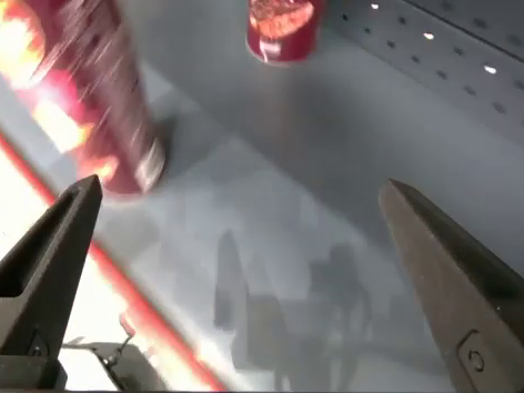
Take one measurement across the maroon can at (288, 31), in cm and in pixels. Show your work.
Physical size ≈ 6.3 cm
Endpoints: (248, 31), (316, 31)
Size in pixels = 316 - 248 = 68 px
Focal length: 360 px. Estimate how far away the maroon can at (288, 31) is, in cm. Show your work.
Distance from the camera = focal length × physical size / size in pixels = 360 × 6.3 / 68 = 33.4 cm
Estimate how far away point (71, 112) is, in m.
0.20
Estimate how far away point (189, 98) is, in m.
0.35
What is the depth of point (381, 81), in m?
0.34
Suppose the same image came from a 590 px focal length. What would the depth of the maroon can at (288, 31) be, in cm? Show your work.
Distance from the camera = focal length × physical size / size in pixels = 590 × 6.3 / 68 = 54.7 cm
